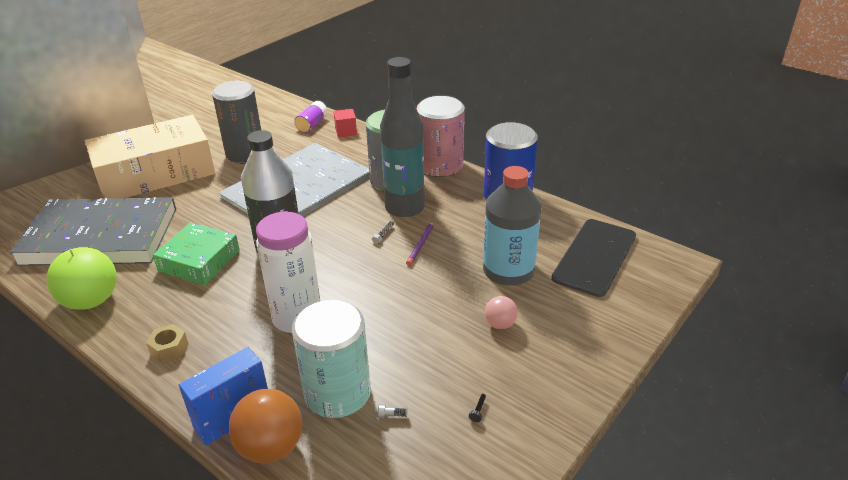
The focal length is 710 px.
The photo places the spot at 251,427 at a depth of 674mm.
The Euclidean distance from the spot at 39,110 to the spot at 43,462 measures 994mm.
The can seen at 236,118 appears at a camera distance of 1121mm.
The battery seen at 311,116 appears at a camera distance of 1246mm.
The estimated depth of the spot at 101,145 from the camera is 1103mm.
